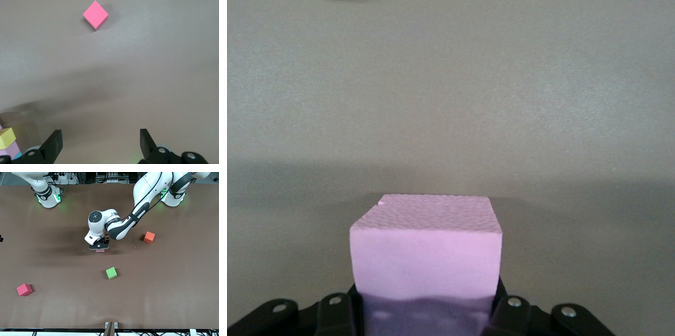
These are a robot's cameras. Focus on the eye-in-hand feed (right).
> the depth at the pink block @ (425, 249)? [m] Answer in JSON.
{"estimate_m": 0.116}
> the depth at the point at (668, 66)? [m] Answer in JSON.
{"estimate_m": 0.190}
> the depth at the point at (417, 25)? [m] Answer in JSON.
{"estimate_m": 0.185}
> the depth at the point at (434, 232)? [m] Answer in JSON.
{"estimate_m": 0.115}
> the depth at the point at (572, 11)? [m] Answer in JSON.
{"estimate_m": 0.186}
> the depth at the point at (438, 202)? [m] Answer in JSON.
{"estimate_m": 0.164}
